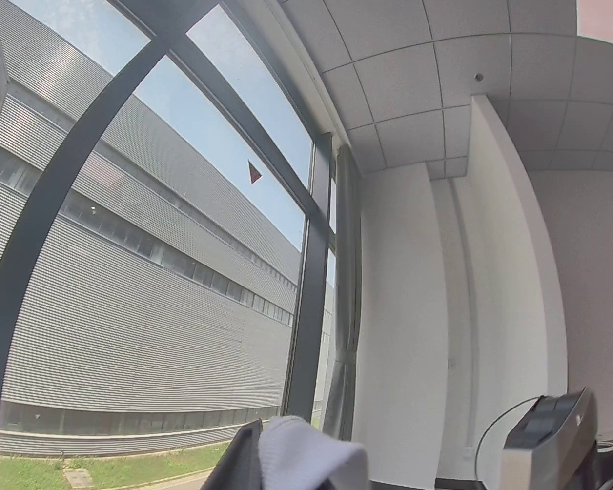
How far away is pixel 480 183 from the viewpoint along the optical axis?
215.8 cm

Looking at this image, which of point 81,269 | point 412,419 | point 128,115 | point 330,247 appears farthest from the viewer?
point 330,247

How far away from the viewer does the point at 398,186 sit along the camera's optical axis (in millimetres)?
2553

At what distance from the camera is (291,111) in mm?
2055

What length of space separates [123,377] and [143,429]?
18.6 centimetres

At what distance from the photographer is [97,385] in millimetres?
452

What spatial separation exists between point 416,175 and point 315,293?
1.70 m

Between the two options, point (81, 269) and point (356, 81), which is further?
point (356, 81)

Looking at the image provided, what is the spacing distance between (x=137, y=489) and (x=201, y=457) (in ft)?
0.98

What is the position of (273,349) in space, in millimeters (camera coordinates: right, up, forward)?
(-174, -569, 1302)

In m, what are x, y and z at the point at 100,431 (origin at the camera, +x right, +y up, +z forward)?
(-0.533, -0.481, 0.410)

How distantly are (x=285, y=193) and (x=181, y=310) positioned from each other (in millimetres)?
1115

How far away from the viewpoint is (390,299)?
2.04 m

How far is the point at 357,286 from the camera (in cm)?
198.4

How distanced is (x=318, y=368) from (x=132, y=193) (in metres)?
1.55

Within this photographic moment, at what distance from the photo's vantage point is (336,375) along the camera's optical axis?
1669 millimetres

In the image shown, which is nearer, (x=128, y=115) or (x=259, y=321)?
(x=128, y=115)

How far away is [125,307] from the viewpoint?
60.0cm

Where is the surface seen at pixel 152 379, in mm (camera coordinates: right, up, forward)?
(-472, -411, 618)

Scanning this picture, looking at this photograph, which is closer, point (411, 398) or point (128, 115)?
point (128, 115)

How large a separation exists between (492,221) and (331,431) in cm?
208.1

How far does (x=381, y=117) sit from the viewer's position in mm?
2202

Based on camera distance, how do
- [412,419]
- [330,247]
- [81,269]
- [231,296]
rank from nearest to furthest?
[81,269], [231,296], [412,419], [330,247]
